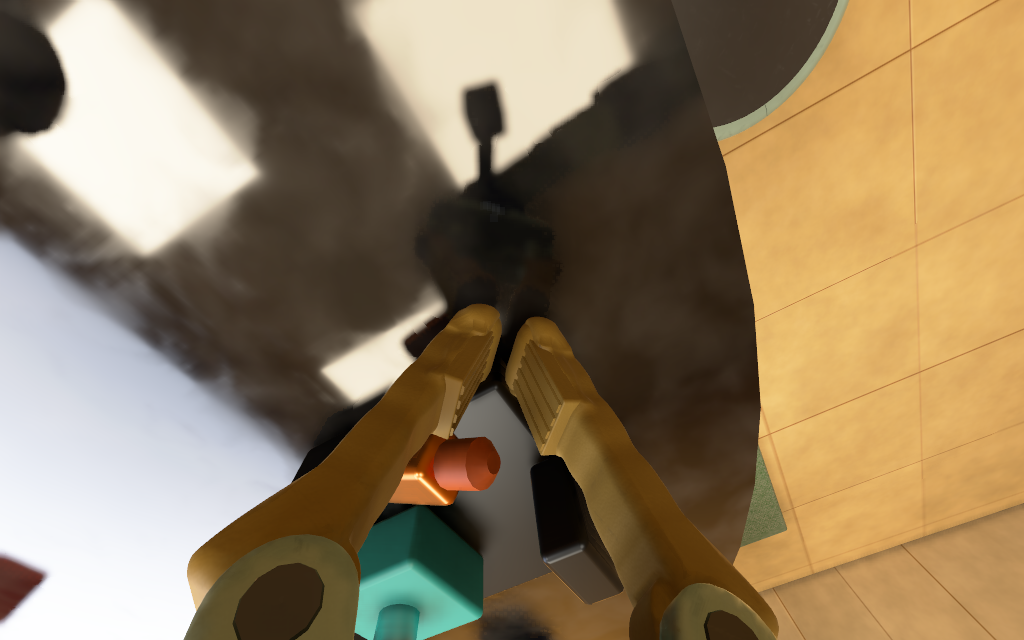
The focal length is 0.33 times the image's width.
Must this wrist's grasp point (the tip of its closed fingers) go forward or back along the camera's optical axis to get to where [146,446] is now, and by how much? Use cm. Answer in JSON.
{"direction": "forward", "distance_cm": 2.4}

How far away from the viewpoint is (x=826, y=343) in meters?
1.136

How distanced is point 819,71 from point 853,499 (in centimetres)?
165.5

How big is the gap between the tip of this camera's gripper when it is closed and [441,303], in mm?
28

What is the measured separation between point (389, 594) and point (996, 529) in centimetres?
272.5

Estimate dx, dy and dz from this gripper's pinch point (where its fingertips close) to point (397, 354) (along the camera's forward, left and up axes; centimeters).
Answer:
(1.1, 4.2, -0.5)

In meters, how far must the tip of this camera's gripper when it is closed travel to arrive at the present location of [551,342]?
0.023

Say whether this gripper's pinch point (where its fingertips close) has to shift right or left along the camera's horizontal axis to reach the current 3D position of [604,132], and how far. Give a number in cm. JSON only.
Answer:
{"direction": "right", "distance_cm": 3.2}

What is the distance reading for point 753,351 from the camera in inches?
6.19

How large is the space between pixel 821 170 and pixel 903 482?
4.765 ft

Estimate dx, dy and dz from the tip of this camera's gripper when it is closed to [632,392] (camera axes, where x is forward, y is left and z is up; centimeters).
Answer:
(2.8, -5.7, -2.3)

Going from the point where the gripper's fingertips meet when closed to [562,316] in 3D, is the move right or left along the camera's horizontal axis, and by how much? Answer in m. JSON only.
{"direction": "right", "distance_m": 0.023}

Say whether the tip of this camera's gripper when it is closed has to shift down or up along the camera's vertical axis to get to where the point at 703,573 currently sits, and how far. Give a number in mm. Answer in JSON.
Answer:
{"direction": "down", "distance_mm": 37}

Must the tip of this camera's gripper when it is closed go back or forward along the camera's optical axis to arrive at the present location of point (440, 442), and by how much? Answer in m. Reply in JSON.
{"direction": "back", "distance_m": 0.029}

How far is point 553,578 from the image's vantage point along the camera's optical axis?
0.229 metres

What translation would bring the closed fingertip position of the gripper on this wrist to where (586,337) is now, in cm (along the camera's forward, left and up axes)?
(1.3, -3.3, 0.2)

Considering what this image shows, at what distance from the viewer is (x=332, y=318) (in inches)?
5.40

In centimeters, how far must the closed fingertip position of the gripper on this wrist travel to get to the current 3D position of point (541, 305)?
2.1

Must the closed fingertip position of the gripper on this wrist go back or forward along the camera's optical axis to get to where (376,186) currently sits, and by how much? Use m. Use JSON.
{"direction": "back", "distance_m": 0.019}

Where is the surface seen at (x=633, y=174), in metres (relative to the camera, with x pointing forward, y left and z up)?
(0.120, -0.040, 0.048)
